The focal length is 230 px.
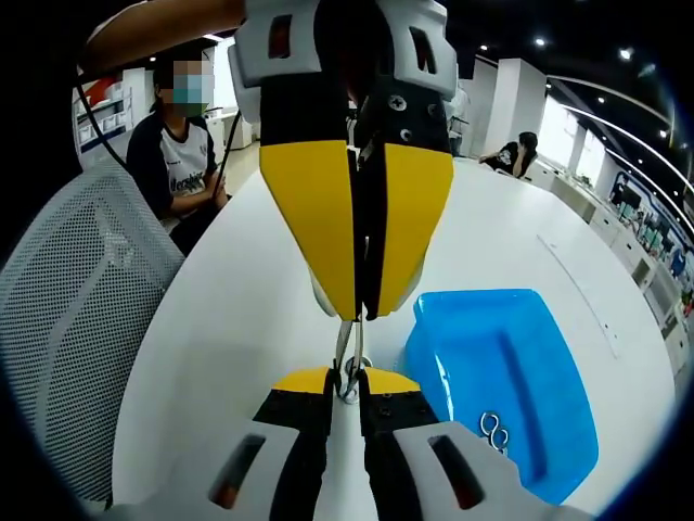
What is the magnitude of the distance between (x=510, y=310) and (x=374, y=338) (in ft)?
0.391

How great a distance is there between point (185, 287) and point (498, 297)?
11.01 inches

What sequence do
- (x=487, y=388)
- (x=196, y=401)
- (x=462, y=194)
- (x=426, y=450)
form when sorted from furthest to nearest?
(x=462, y=194) → (x=487, y=388) → (x=196, y=401) → (x=426, y=450)

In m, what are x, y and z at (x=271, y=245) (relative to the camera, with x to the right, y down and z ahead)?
(-0.087, -0.022, 0.247)

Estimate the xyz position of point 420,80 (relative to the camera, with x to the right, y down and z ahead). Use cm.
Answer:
(2.1, -5.5, 4.9)

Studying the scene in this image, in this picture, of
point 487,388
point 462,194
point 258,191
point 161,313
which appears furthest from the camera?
point 462,194

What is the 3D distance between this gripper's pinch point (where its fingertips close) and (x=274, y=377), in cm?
5.9

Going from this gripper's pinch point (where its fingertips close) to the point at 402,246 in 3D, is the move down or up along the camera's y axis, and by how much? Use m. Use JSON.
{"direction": "up", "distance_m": 0.067}

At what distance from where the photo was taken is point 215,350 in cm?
14.7

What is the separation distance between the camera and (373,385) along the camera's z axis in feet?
0.275

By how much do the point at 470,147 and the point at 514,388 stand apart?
15.620 feet

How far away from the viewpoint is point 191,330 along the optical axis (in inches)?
6.10

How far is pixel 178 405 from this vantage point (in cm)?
10.6

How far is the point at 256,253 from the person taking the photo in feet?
0.773

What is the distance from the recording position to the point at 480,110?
3.085 metres

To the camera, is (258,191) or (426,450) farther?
(258,191)

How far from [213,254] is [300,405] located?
219 mm

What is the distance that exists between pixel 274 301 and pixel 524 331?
222 millimetres

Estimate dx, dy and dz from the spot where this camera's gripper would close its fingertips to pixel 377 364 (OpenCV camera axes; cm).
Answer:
(1.7, 1.0, 3.0)

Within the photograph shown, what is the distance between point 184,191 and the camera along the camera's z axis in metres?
0.604

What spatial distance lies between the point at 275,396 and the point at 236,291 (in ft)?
0.473

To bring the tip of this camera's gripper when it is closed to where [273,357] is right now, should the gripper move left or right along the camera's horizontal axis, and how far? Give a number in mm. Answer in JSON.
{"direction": "left", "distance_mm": 59}

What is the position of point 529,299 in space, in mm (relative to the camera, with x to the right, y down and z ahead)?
(151, 28, 147)

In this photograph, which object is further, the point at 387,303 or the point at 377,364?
the point at 377,364

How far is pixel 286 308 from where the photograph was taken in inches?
7.31

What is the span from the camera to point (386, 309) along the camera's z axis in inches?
2.53
